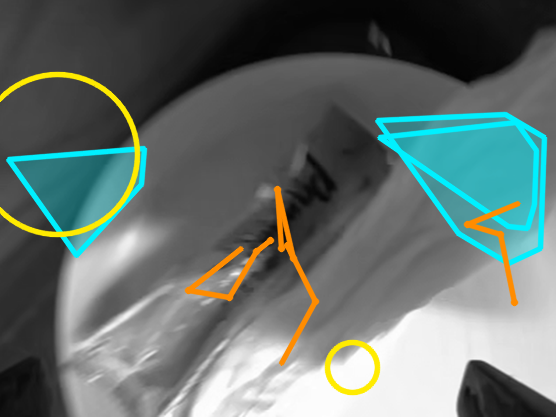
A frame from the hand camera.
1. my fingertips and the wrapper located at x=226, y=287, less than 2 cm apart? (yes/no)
no
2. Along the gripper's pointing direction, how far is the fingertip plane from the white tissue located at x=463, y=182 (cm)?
3.9
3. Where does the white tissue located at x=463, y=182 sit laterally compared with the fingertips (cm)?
5.5 right
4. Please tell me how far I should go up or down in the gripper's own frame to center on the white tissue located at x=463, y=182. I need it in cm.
3.6 up
